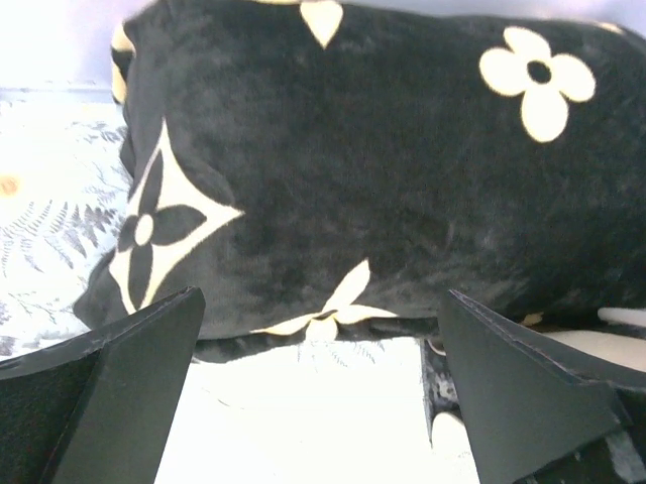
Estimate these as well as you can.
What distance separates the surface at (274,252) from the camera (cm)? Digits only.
30.6
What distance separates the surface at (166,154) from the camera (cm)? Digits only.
30.5
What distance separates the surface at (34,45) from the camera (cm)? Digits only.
46.0
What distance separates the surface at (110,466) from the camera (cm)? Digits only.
9.0
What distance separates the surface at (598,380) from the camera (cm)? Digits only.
6.6
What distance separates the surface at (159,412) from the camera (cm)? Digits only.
11.6
